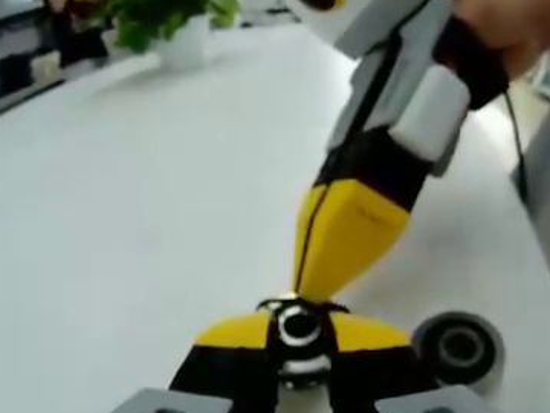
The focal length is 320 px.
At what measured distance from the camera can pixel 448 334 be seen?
11.1 centimetres

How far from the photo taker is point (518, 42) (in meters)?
0.124

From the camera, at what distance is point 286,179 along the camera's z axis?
0.845 feet

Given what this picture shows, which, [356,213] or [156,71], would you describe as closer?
[356,213]

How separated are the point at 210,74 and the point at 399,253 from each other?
0.581 m

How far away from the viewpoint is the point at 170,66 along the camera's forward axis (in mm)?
706

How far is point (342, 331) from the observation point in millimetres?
100

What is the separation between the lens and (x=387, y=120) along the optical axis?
4.20 inches

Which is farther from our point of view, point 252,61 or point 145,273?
point 252,61

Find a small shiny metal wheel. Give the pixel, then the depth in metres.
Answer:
[297, 321], 0.128 metres

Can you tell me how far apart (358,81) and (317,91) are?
30.4 centimetres

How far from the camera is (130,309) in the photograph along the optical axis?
0.534 feet

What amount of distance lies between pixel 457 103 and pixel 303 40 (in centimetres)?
98.2

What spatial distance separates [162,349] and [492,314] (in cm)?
16.3

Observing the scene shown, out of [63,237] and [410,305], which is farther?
[63,237]

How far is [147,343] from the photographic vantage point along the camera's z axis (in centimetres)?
14.5

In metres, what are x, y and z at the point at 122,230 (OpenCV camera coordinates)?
(-0.113, 0.020, 0.223)

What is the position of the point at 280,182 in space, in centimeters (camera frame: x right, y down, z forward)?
(0.4, -1.9, 25.5)
